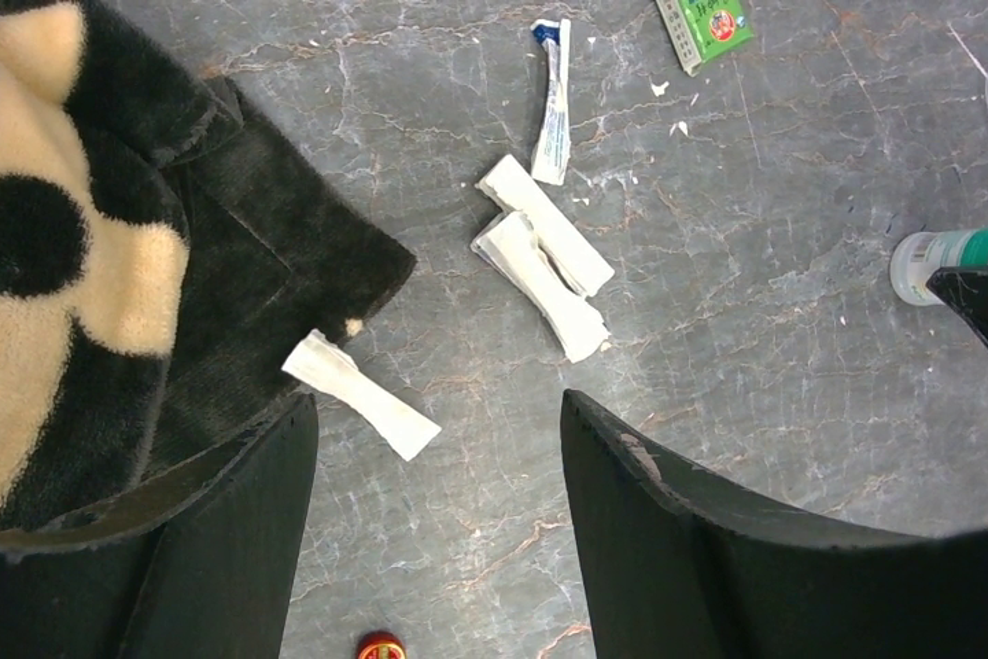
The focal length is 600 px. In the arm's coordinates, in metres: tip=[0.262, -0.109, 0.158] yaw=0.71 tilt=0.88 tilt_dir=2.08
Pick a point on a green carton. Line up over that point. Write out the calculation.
Green carton: at (723, 33)
Where the gripper would land: (368, 361)
Error right in the image ≈ 0.183 m
Error up in the image ≈ 0.168 m
Image right, in the arm's axes = (cos(yaw), sin(yaw)) = (cos(0.71), sin(0.71)) = (0.758, 0.652)
Image up, in the arm's axes = (-sin(yaw), cos(yaw)) = (-0.652, 0.758)
Move = error right × image right + error up × image up = 0.183 × (0.758, 0.652) + 0.168 × (-0.652, 0.758) = (0.029, 0.247) m
Goal = tip + move = (0.262, -0.109) + (0.029, 0.247) = (0.291, 0.138) m
Length of the move = √(0.029² + 0.247²) = 0.249 m
Lined up before moving (within 0.02 m)? 0.249 ≥ 0.02, so no
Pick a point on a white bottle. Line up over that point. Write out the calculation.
White bottle: at (929, 250)
Where the gripper would land: (368, 361)
Error right in the image ≈ 0.326 m
Error up in the image ≈ 0.059 m
Image right, in the arm's axes = (cos(yaw), sin(yaw)) = (cos(0.71), sin(0.71)) = (0.758, 0.652)
Image up, in the arm's axes = (-sin(yaw), cos(yaw)) = (-0.652, 0.758)
Move = error right × image right + error up × image up = 0.326 × (0.758, 0.652) + 0.059 × (-0.652, 0.758) = (0.209, 0.257) m
Goal = tip + move = (0.262, -0.109) + (0.209, 0.257) = (0.471, 0.148) m
Length of the move = √(0.209² + 0.257²) = 0.331 m
Lined up before moving (within 0.02 m)? 0.331 ≥ 0.02, so no
